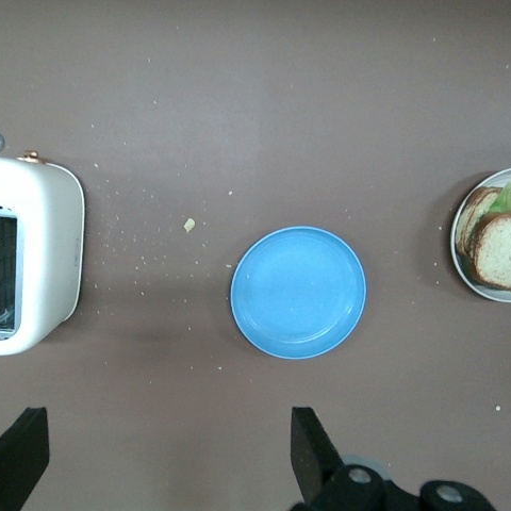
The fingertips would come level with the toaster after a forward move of 12.0 inches.
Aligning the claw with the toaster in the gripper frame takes 8.4 inches left and 1.6 inches up.
